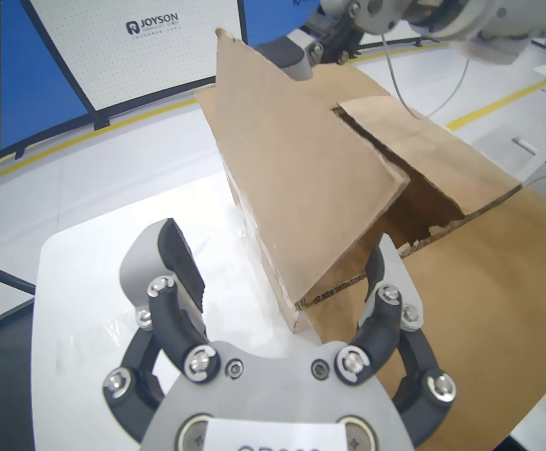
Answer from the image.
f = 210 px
### So which is further, the spot at (481, 84) or the white board at (140, 51)?
I'd go with the spot at (481, 84).

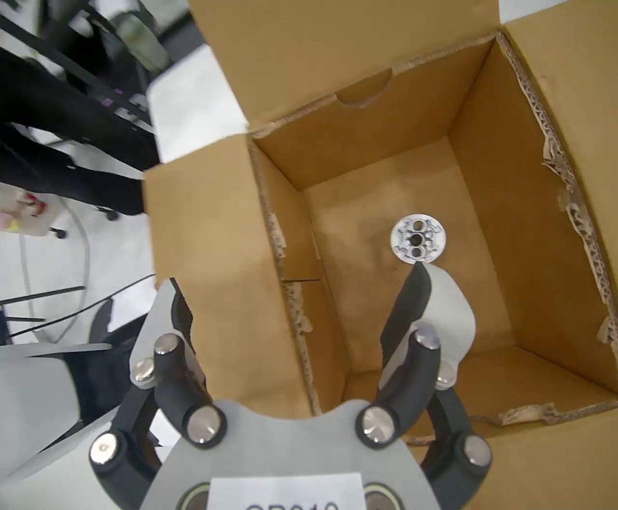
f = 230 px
### So which is further, the open brown cardboard box at (367, 145) or the spot at (387, 403)?
I'd go with the open brown cardboard box at (367, 145).

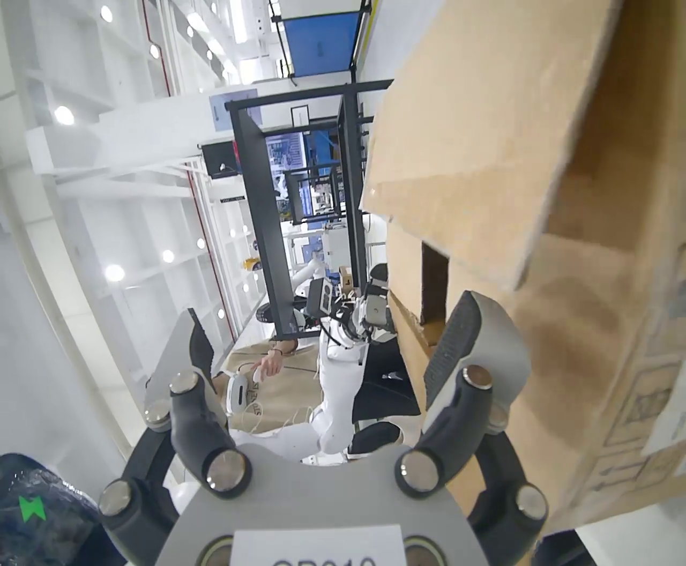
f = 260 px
### So which is further, the spot at (470, 371) or the spot at (147, 130)?
I'd go with the spot at (147, 130).

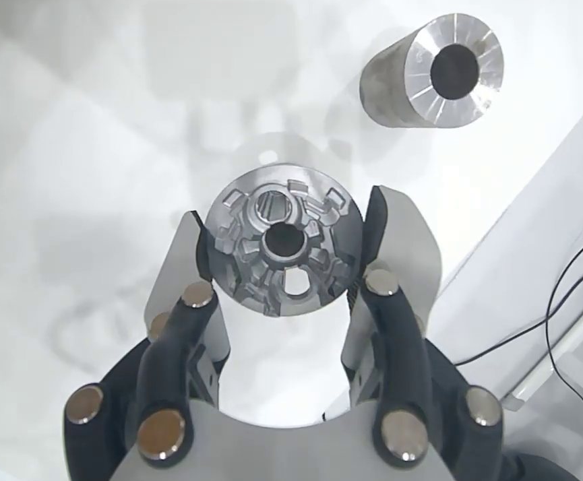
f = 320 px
### So which is further, the spot at (470, 225) or the bored metal cylinder at (416, 77)?
I'd go with the spot at (470, 225).

